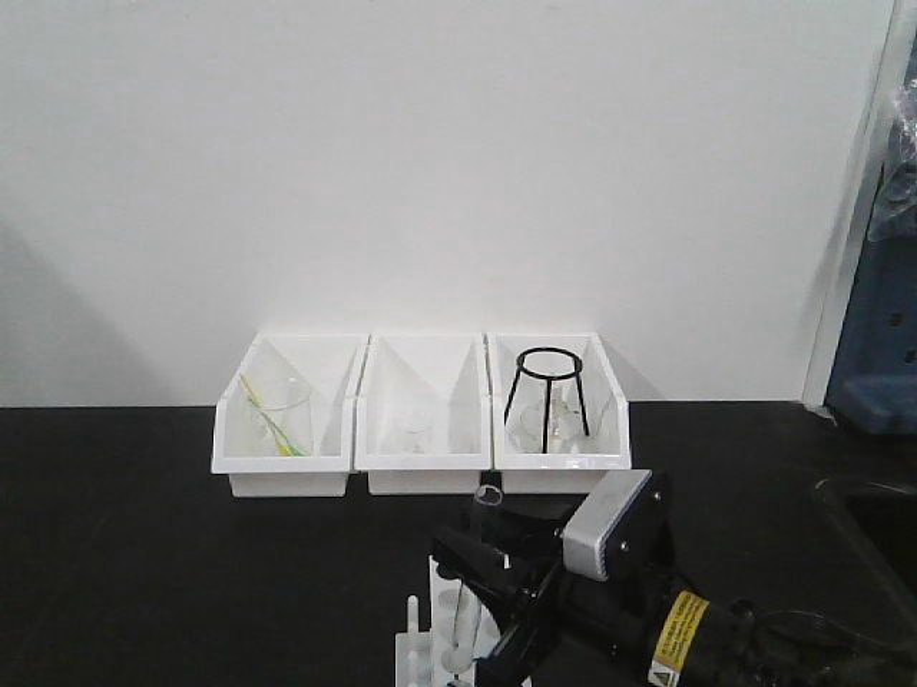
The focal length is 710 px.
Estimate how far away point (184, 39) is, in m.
0.826
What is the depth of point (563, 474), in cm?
80.8
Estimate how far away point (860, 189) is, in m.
0.893
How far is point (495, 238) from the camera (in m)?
0.924
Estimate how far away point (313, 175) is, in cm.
88.7
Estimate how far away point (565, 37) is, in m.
0.826
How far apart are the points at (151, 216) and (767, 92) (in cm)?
78.8
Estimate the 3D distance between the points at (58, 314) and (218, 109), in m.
0.364
